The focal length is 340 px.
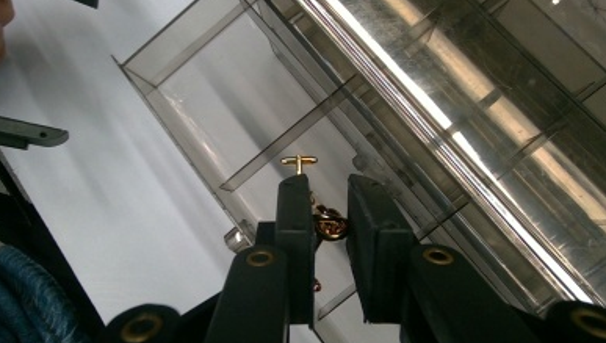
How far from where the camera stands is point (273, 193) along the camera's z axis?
0.774 ft

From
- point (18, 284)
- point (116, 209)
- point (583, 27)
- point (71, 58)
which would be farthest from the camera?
point (18, 284)

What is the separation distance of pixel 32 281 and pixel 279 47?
304mm

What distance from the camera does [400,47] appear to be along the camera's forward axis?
140 mm

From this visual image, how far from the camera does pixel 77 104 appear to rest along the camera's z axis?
26.0 cm

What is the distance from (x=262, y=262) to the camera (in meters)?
0.07

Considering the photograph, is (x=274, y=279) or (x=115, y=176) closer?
(x=274, y=279)

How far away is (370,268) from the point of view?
3.01 inches

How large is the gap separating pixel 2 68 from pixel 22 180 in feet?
0.31

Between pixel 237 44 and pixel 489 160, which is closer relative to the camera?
pixel 489 160

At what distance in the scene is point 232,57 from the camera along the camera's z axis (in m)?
0.26

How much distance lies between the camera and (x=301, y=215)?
8.2 centimetres

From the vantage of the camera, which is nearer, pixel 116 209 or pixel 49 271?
pixel 116 209

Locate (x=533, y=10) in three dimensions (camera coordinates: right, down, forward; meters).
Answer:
(0.132, -0.092, 0.197)

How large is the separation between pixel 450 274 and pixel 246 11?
17.0cm

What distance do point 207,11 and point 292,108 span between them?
9.4cm

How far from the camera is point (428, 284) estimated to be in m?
0.06

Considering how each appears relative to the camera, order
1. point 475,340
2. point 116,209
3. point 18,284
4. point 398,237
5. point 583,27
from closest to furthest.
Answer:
point 475,340 < point 398,237 < point 583,27 < point 116,209 < point 18,284

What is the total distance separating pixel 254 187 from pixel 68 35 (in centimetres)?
19.8

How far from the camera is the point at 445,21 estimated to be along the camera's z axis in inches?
5.58

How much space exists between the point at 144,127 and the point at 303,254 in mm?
219

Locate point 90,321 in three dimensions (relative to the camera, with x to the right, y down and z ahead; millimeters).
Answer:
(-186, 131, 290)

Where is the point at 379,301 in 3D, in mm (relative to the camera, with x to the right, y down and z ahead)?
(17, 29, 76)
